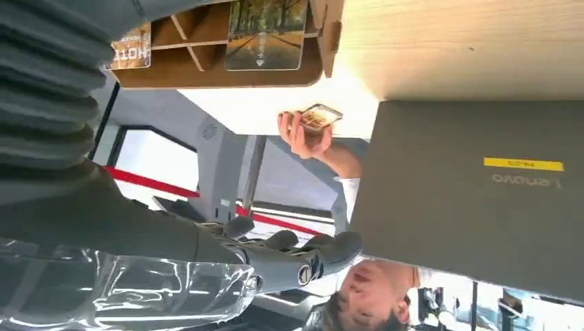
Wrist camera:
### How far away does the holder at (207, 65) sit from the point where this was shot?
23.9 cm

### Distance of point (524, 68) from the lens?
35.7 cm

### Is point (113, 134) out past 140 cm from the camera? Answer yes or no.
Yes

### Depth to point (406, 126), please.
44.2 cm

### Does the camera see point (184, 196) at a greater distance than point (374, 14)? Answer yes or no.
Yes

